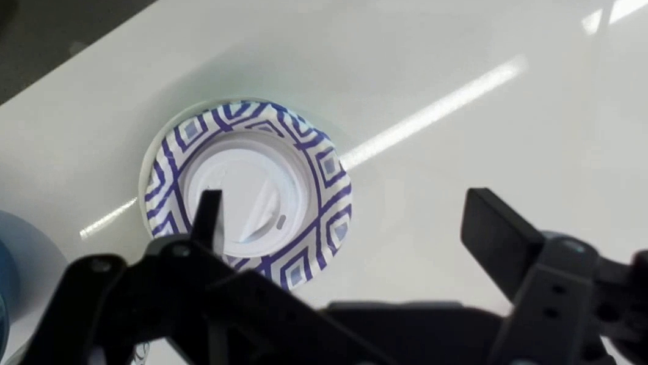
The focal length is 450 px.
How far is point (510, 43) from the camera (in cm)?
36.5
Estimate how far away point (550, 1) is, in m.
0.357
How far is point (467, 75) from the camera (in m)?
0.372
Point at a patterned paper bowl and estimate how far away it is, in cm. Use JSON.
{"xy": [243, 148], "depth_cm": 32.6}
